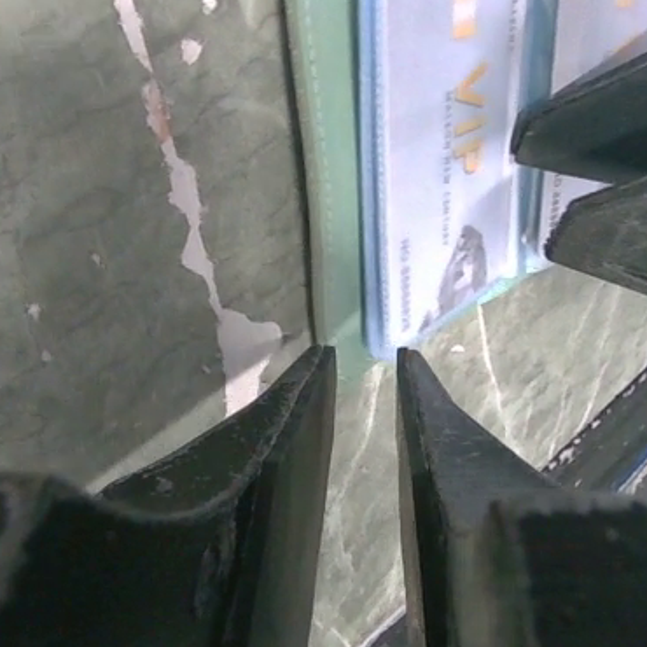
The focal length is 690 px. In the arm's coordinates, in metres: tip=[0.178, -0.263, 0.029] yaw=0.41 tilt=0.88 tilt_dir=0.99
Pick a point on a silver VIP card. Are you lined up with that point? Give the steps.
Silver VIP card: at (450, 0)
Going straight down, the gripper lands at: (333, 332)
Gap right in the image ≈ 0.028 m
Gap up in the image ≈ 0.073 m
Image right, in the arm's axes = (cos(yaw), sin(yaw)) = (cos(0.41), sin(0.41)) = (0.917, 0.399)
Image up, in the arm's axes = (-sin(yaw), cos(yaw)) = (-0.399, 0.917)
Move = gap right × image right + gap up × image up = 0.028 × (0.917, 0.399) + 0.073 × (-0.399, 0.917) = (-0.003, 0.078) m
New position = tip + move = (0.178, -0.263) + (-0.003, 0.078) = (0.175, -0.185) m
Distance to move = √((-0.003)² + 0.078²) = 0.078 m
Lined up (within 0.02 m)? 0.078 ≥ 0.02, so no
